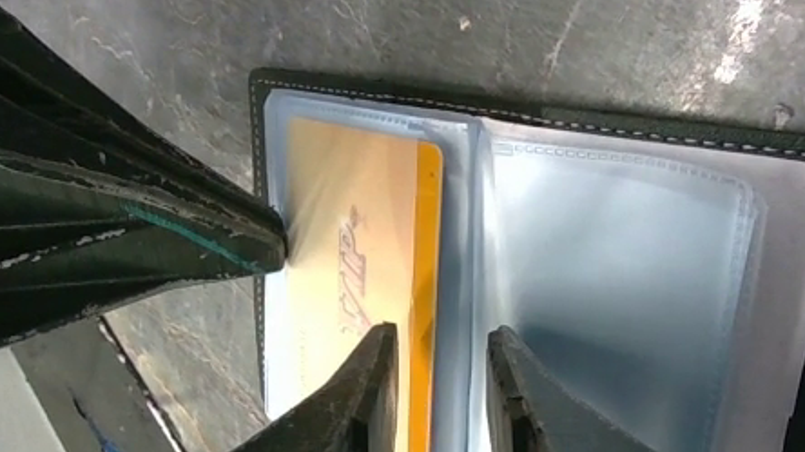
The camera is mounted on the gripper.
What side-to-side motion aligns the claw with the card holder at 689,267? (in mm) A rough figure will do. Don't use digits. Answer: Forty-one millimetres to the right.
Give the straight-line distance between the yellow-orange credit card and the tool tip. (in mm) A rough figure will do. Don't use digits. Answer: Forty-one millimetres.
